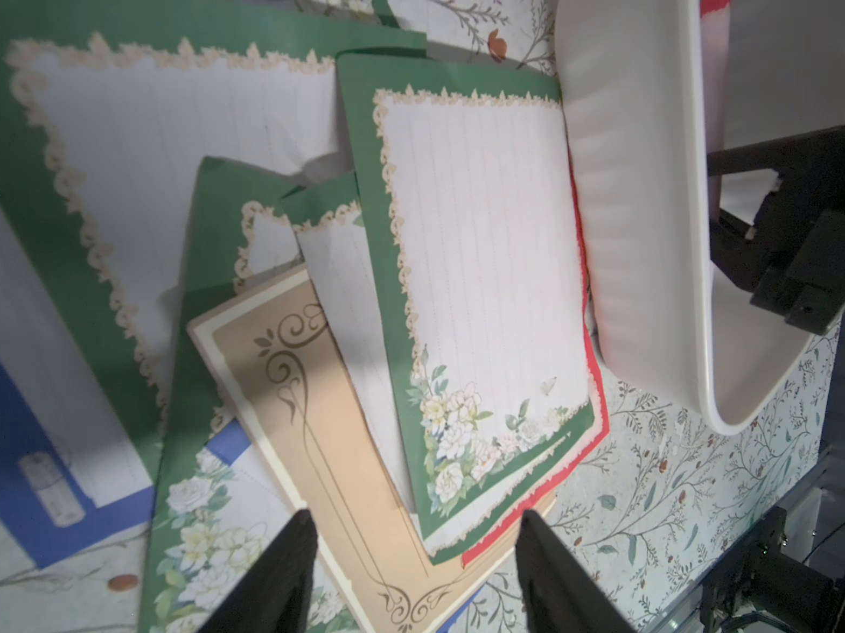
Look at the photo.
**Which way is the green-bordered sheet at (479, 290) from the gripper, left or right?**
Looks like right.

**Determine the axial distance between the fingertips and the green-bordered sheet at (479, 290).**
7.5 cm or so.

